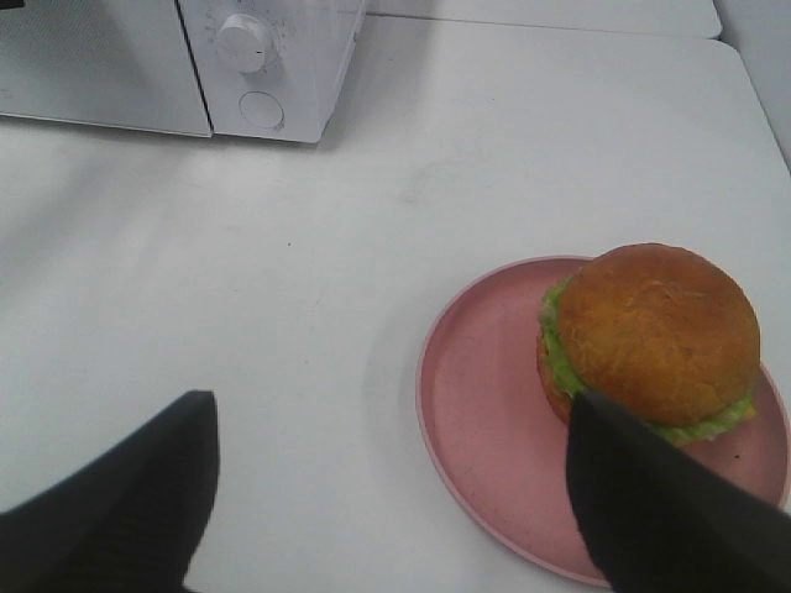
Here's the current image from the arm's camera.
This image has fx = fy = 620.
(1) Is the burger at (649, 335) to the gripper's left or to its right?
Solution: right
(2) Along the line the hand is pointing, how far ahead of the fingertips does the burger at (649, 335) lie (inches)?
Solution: 6.7 inches
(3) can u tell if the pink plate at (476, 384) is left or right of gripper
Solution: right
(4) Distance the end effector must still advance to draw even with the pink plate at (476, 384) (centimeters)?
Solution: 22.8 centimeters
